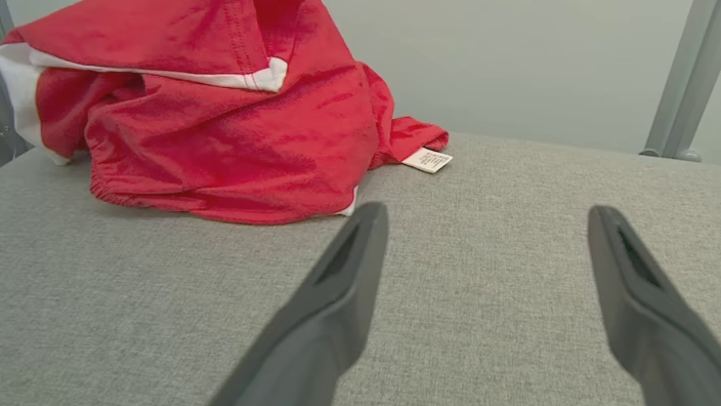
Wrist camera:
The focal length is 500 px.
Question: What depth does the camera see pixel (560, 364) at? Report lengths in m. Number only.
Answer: 0.227

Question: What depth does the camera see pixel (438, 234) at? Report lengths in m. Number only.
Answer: 0.312

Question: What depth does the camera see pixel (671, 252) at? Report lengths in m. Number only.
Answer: 0.287

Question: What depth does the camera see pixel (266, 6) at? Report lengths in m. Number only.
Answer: 0.338

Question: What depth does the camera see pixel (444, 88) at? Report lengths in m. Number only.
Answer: 0.723

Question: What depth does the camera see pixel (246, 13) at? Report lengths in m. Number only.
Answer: 0.325

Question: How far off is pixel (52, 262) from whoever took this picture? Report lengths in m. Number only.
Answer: 0.311

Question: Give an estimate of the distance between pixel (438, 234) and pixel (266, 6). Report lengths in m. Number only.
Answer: 0.184

